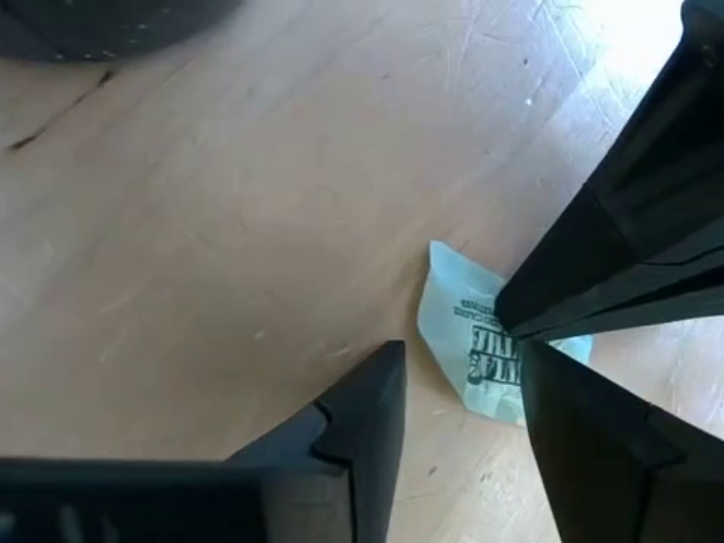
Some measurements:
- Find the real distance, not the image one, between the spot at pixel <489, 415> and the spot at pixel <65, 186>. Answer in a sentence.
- The spot at pixel <489, 415> and the spot at pixel <65, 186> are 4.2 inches apart.
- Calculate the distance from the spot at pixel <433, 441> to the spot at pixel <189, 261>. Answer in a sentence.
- Between the spot at pixel <433, 441> and the spot at pixel <189, 261>, the distance is 2.9 inches.
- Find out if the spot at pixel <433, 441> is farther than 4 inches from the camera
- yes
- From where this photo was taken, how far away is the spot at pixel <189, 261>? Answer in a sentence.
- The z-distance from the camera to the spot at pixel <189, 261> is 3.8 inches.
